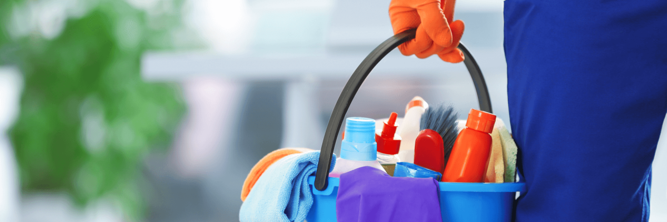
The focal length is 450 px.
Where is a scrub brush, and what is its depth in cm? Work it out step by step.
Pixel: (436, 137)
Edge pixels: (429, 168), (444, 105)
Size in pixels = √((444 − 429)² + (168 − 105)²) = 65 px
True size ≈ 8.7 cm
Depth = focal length × true size / size in pixels = 450 × 8.7 / 65 = 60.2 cm
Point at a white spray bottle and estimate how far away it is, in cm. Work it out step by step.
Pixel: (411, 128)
Edge pixels: (403, 161), (417, 96)
Size in pixels = √((417 − 403)² + (161 − 96)²) = 66 px
True size ≈ 10.4 cm
Depth = focal length × true size / size in pixels = 450 × 10.4 / 66 = 70.9 cm
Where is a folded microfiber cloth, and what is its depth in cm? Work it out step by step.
Pixel: (266, 165)
Edge pixels: (240, 189), (307, 148)
Size in pixels = √((307 − 240)² + (189 − 148)²) = 79 px
True size ≈ 11.0 cm
Depth = focal length × true size / size in pixels = 450 × 11.0 / 79 = 62.7 cm
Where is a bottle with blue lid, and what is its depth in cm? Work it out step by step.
Pixel: (357, 146)
Edge pixels: (339, 176), (367, 118)
Size in pixels = √((367 − 339)² + (176 − 118)²) = 64 px
True size ≈ 7.7 cm
Depth = focal length × true size / size in pixels = 450 × 7.7 / 64 = 54.1 cm
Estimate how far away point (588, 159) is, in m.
0.460
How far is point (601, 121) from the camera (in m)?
0.454
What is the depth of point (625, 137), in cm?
45.1
